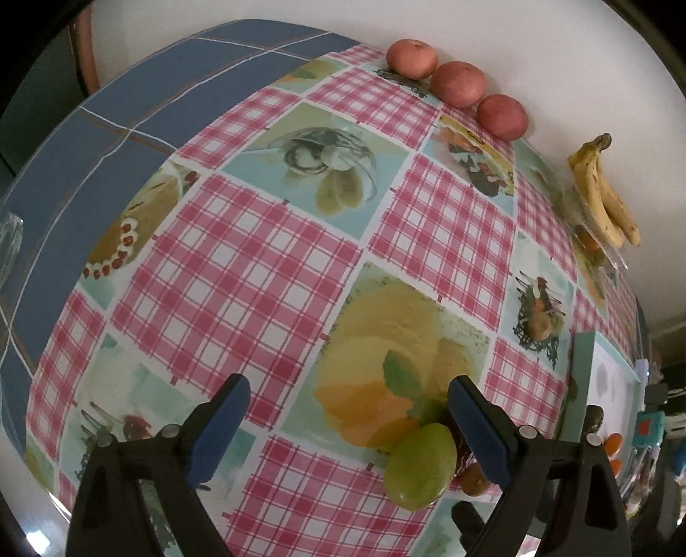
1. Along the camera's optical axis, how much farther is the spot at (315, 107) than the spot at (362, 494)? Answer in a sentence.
The range offset of the spot at (315, 107) beyond the spot at (362, 494) is 70 mm.
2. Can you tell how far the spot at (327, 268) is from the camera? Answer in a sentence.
From the viewpoint of this photo, the spot at (327, 268) is 161 mm away.
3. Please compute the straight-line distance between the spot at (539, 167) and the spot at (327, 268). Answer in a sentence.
The straight-line distance between the spot at (539, 167) and the spot at (327, 268) is 405 mm.
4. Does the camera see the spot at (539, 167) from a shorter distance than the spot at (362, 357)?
No
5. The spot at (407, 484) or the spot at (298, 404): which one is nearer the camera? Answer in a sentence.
Of the spot at (298, 404) and the spot at (407, 484), the one nearer the lens is the spot at (407, 484).
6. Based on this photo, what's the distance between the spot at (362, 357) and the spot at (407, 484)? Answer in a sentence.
A straight line from the spot at (362, 357) to the spot at (407, 484) would be 78 mm long.
